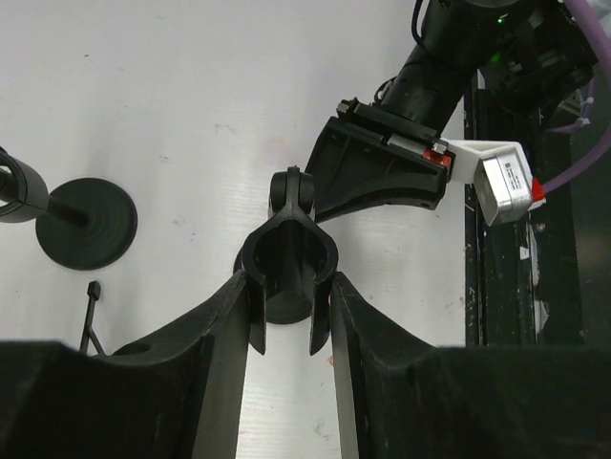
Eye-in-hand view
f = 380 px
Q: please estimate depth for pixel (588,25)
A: about 282 millimetres
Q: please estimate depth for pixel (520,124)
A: about 501 millimetres
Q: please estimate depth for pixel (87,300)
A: about 422 millimetres
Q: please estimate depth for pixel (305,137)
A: about 484 millimetres
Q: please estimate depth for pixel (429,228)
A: about 472 millimetres
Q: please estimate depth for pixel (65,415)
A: about 40 millimetres
